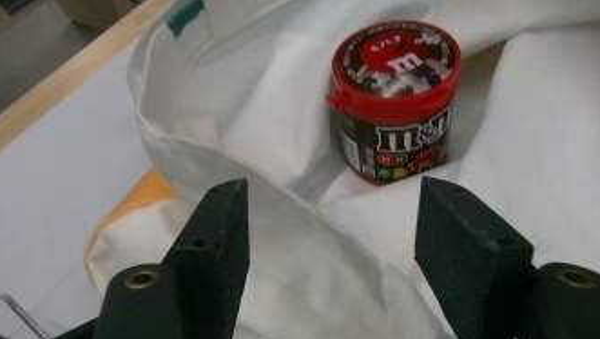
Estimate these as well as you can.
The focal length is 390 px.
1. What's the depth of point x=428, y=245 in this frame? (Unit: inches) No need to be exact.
Point x=428, y=245 sits about 4 in away.
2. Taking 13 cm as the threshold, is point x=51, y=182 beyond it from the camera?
Yes.
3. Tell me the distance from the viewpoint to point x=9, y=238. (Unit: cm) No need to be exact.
Somewhere near 27 cm.
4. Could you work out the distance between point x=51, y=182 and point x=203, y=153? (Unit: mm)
I'd say 220 mm.
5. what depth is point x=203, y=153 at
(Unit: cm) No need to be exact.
Looks like 15 cm.
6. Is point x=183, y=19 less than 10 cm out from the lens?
No.
